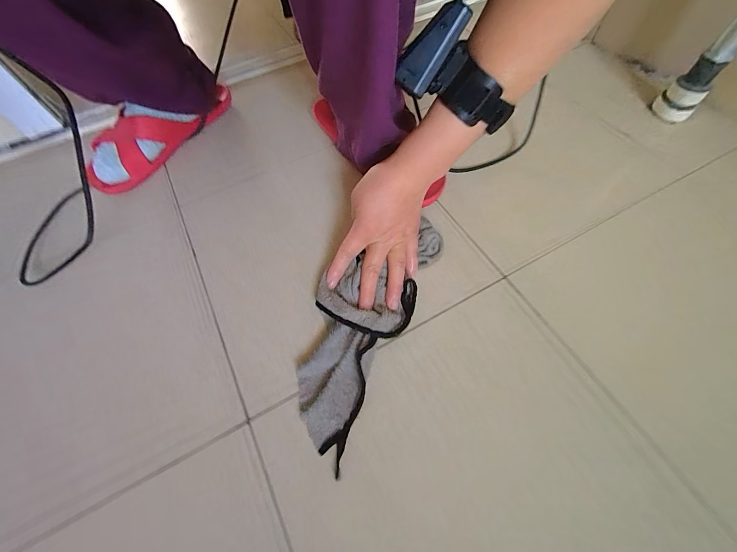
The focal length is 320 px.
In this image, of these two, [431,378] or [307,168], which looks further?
[307,168]

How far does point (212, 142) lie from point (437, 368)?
0.467 meters

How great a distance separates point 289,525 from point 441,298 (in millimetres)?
245

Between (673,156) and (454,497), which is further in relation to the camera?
(673,156)

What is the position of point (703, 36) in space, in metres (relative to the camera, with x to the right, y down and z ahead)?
(0.519, -0.372, 0.491)

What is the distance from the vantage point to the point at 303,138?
0.489 meters

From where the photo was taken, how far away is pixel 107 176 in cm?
42.6

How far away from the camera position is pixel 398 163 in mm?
297

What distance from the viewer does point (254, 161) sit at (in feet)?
1.515

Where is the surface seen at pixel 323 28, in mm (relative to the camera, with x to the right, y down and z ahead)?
(-37, -203, 260)

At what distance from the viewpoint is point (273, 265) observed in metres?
0.376

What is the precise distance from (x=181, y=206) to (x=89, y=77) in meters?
0.155

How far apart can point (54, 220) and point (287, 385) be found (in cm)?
40.2

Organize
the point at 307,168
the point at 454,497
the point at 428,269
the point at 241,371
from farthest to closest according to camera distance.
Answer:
the point at 307,168 > the point at 428,269 > the point at 241,371 > the point at 454,497

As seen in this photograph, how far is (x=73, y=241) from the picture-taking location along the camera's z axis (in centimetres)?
42.4

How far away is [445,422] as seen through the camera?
0.288 meters

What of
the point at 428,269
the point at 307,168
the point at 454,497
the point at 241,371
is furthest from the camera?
the point at 307,168

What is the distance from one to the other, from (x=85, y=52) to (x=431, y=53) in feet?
1.042

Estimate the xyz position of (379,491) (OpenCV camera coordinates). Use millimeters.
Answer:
(9, 180, 265)

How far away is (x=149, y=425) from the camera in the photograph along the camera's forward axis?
0.300 m

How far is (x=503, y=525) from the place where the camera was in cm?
26.1

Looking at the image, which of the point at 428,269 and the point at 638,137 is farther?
the point at 638,137

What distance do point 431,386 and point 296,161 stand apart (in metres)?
0.353
